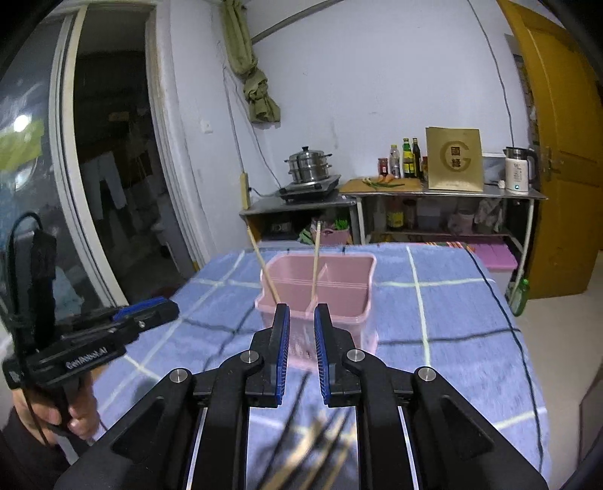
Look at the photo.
### Tell me which of the surface at (312, 205) and the surface at (143, 91) is more distant from the lens. Answer in a sentence.
Between the surface at (143, 91) and the surface at (312, 205), the one that lies farther from the camera is the surface at (143, 91).

### Is distance camera to the surface at (112, 355) smaller than 0.17 m?
yep

### What depth does the camera see the surface at (137, 136) at? Answer in m. Answer in a sentence.
The camera is separated from the surface at (137, 136) by 2.2 m.

### From this vantage point, how far off is the surface at (485, 356)? Answer in m. Answer in a sentence.
The depth at the surface at (485, 356) is 0.2 m.

### Between the surface at (143, 91) and the surface at (137, 136), what's the distance? Answer in m. Answer in a sentence.
The distance from the surface at (143, 91) to the surface at (137, 136) is 0.7 m.

### Give the 3D distance separating the surface at (123, 308) and the surface at (485, 356). Answer in m. Answer in a sentence.
The straight-line distance between the surface at (123, 308) and the surface at (485, 356) is 0.4 m.

### Depth estimate for the surface at (185, 213), please. Answer in m. Answer in a sentence.
The photo places the surface at (185, 213) at a depth of 1.2 m.

